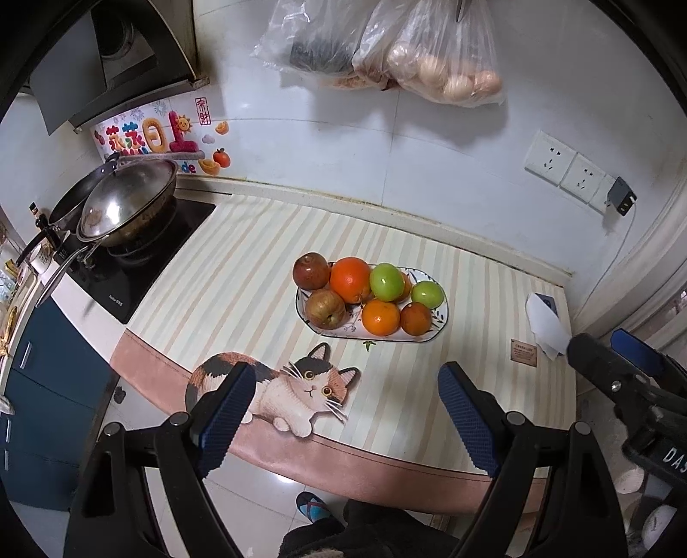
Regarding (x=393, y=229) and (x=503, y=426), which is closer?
(x=503, y=426)

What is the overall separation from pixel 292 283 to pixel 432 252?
1.033 ft

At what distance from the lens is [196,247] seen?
1.811ft

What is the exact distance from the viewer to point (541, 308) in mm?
460

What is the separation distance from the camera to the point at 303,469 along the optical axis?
0.322 meters

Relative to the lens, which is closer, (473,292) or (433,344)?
(433,344)

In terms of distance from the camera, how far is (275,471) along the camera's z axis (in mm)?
318

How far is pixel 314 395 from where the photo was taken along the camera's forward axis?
1.275 ft

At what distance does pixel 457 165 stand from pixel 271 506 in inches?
52.07

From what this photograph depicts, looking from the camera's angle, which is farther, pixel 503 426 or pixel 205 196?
pixel 205 196

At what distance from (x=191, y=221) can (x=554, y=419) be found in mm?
971

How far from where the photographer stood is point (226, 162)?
1.956 ft

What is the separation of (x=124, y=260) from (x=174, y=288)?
0.212m

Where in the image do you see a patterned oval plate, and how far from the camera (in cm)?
[437,326], 44.2 cm

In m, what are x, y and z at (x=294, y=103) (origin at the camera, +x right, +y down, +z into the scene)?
(-0.102, -0.378, 0.423)

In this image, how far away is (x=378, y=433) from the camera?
0.359 metres

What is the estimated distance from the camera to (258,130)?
0.496 meters

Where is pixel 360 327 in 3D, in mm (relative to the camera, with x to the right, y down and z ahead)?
(25, 62, 450)
